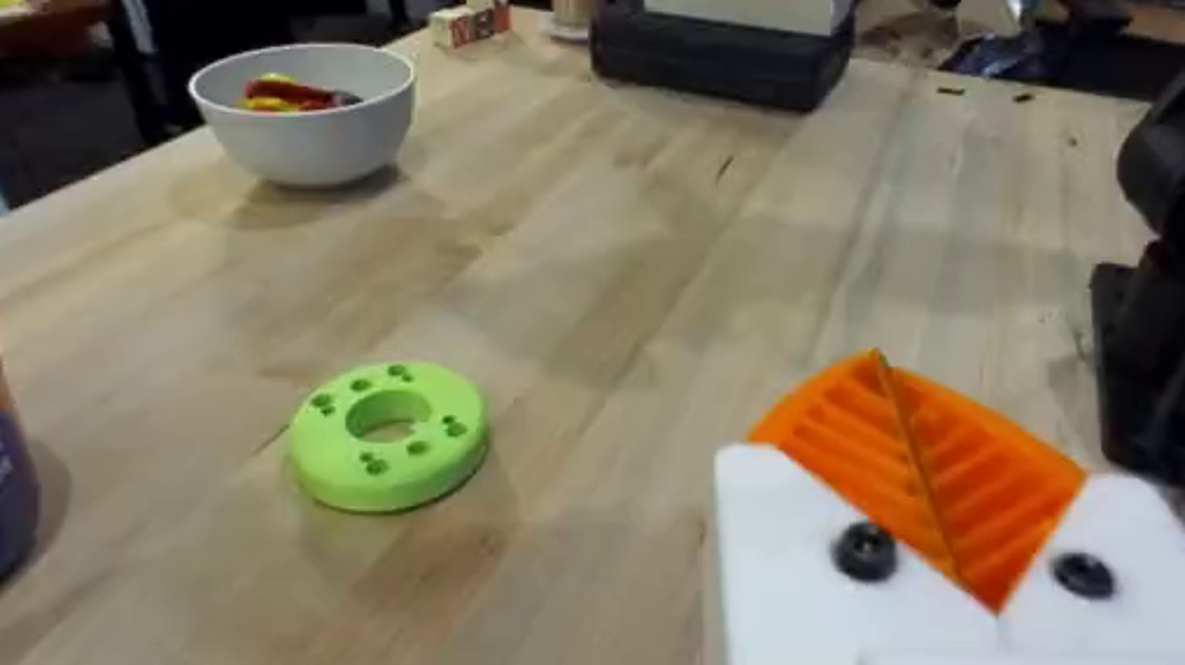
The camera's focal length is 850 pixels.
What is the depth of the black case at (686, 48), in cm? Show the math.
Physical span ≈ 24.7 cm
Endpoints: (591, 39), (844, 64)
Apparent span = sqrt((844 - 591)^2 + (64 - 39)^2) = 254 px
Distance = focal length * physical span / apparent span = 850 * 24.7 / 254 = 82.7 cm
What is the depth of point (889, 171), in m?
0.70
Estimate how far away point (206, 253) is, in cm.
54.5
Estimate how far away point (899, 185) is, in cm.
67.6
